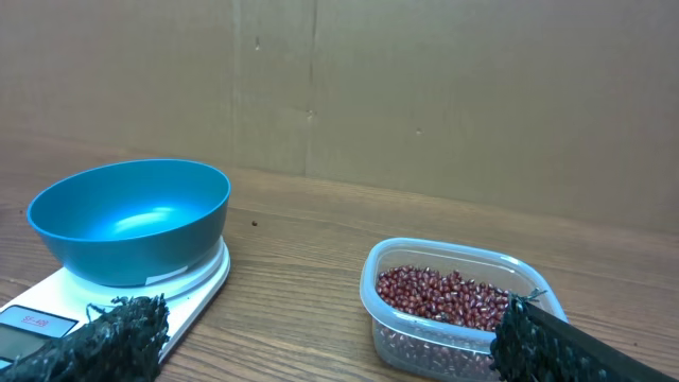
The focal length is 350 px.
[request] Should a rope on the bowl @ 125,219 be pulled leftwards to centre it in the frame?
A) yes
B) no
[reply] B)
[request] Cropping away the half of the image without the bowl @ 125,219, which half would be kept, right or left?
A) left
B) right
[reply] A)
